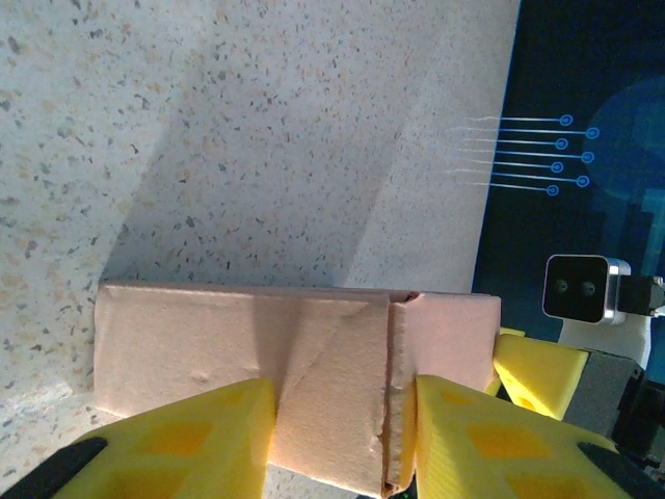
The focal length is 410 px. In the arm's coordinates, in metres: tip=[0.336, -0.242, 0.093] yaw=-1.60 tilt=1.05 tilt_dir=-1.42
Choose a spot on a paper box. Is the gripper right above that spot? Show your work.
Paper box: at (259, 337)
Where the gripper would land: (337, 397)
Error right in the image ~ -0.001 m
Error up in the image ~ 0.010 m
Image right, in the arm's axes = (cos(yaw), sin(yaw)) = (cos(-1.60), sin(-1.60)) = (-0.029, -1.000)
Image up, in the arm's axes = (-sin(yaw), cos(yaw)) = (1.000, -0.029)
Move = error right * image right + error up * image up = -0.001 * (-0.029, -1.000) + 0.010 * (1.000, -0.029) = (0.010, 0.001) m
Goal = tip + move = (0.336, -0.242) + (0.010, 0.001) = (0.346, -0.241) m
Length of the move = sqrt(0.010**2 + 0.001**2) = 0.010 m
Lined up (within 0.02 m)? 0.010 < 0.02, so yes
